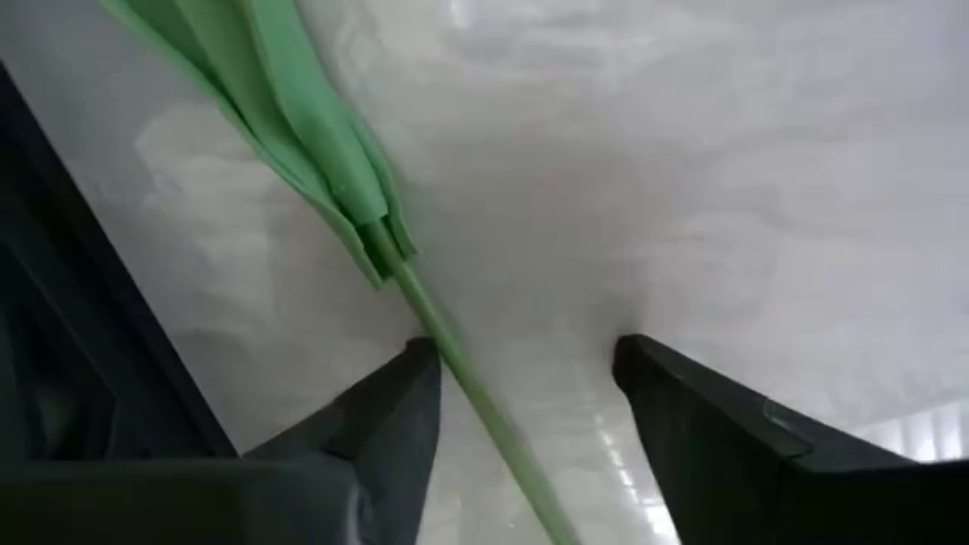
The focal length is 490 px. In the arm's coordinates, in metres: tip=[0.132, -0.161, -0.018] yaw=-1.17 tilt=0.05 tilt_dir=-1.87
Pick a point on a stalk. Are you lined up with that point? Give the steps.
Stalk: at (464, 373)
Spot straight below the gripper: (534, 362)
Error right in the picture ≈ -0.016 m
Error up in the picture ≈ -0.002 m
Picture right, in the arm's axes = (cos(yaw), sin(yaw)) = (cos(-1.17), sin(-1.17)) = (0.390, -0.921)
Picture up, in the arm's axes = (-sin(yaw), cos(yaw)) = (0.921, 0.390)
Move = error right * picture right + error up * picture up = -0.016 * (0.390, -0.921) + (-0.002) * (0.921, 0.390) = (-0.008, 0.014) m
Target = tip + move = (0.132, -0.161) + (-0.008, 0.014) = (0.124, -0.147) m
Distance to move = sqrt((-0.008)^2 + 0.014^2) = 0.016 m
Lined up (within 0.02 m)? 0.016 < 0.02, so yes
